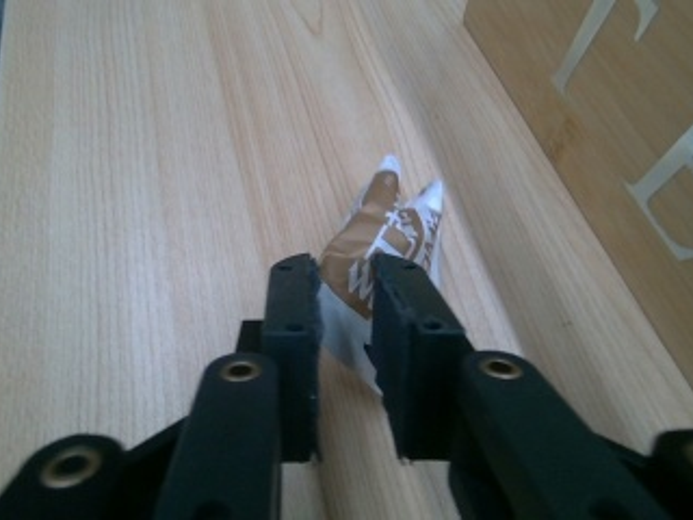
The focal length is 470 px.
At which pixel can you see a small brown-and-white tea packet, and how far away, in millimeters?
(388, 224), 100 millimeters

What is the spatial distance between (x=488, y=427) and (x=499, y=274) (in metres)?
0.09

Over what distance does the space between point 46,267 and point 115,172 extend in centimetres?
3.8

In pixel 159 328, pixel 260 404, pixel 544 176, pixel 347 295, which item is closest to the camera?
pixel 260 404

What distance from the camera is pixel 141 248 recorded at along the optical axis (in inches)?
5.35

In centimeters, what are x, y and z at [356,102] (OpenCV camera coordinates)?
(0.3, -5.6, 17.0)

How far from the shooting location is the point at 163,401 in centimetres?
11.5

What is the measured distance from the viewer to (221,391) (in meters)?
0.06

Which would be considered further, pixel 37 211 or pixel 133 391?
pixel 37 211

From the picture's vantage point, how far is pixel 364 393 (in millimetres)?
112

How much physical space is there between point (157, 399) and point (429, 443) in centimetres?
7.2

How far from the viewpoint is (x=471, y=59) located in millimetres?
184

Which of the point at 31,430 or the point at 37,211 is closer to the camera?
the point at 31,430

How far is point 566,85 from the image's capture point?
0.485 ft

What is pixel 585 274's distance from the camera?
141mm

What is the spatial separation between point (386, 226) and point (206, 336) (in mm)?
59

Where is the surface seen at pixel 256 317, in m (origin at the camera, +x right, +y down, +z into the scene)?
(-0.025, 0.016, 0.129)

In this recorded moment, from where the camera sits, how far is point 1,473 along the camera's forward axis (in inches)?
4.11
